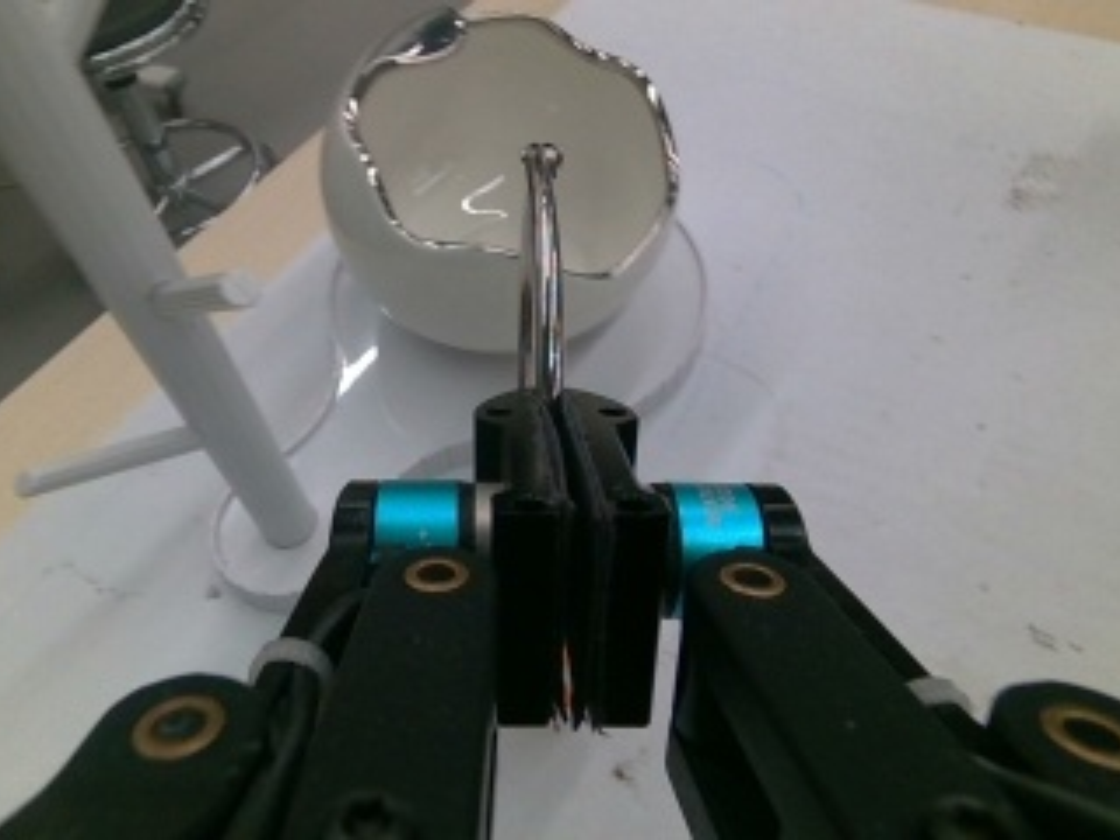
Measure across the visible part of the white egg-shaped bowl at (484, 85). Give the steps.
Physical span ≈ 11.8 cm
Edges: (341, 106), (651, 261)
Apparent span = √((651 - 341)² + (261 - 106)²) = 347 px
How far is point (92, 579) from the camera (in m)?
0.28
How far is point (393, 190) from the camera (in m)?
0.29
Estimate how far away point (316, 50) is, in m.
1.66
